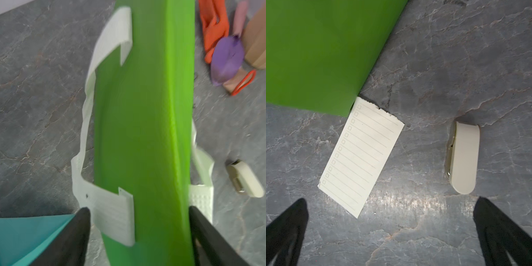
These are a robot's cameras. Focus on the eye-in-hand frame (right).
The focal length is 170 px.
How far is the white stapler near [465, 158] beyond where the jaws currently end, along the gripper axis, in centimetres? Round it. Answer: 7 cm
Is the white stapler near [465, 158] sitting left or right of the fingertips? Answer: right
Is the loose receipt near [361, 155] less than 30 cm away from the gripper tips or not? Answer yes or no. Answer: yes
